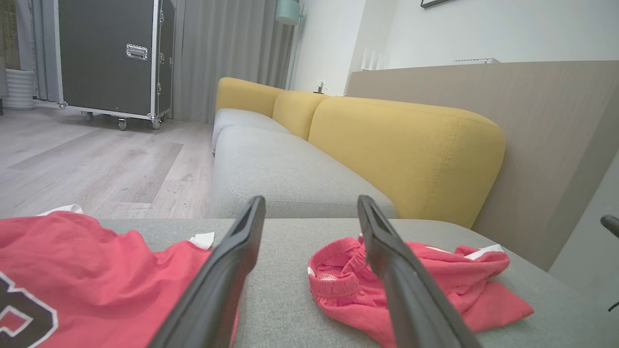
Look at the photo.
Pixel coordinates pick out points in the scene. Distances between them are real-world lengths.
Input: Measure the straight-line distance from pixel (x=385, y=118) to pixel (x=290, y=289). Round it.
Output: 3 ft
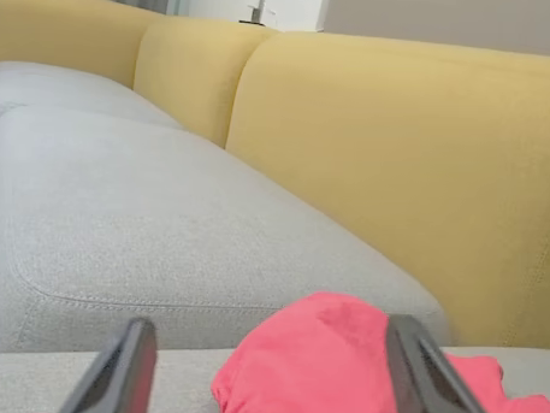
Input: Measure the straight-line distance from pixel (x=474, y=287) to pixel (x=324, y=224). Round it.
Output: 1 ft
